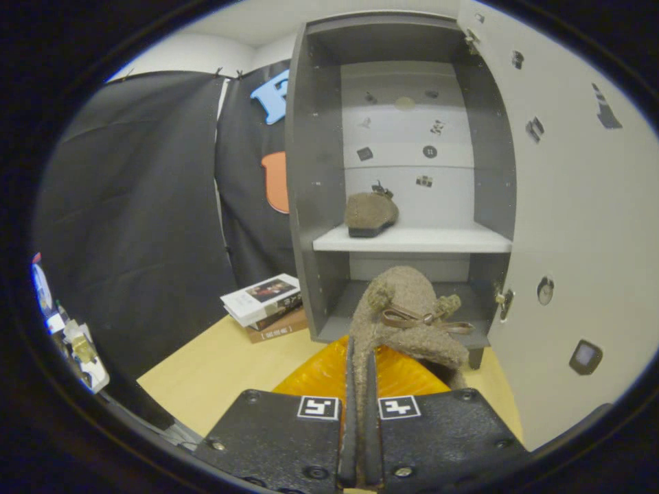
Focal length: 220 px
Is the separation between the pale wooden floor located at (218, 381) and the camera under 0.9 m? Reply YES or NO. YES
Quick sanity check: the surface at (270, 235) more than 2 m out from the camera? Reply YES or NO. NO
what depth is the tall grey shoe cabinet located at (401, 171) at
[meters] Digits only. 0.52
From this vantage point, how far off is the surface at (183, 327)? [meters] Digits only. 0.83
delta depth the white shelf located at (414, 240) vs the orange mat located at (328, 374)? [meters] Digits only. 0.26
From the camera, how far is the surface at (306, 339)? [meters] Digits only. 0.57
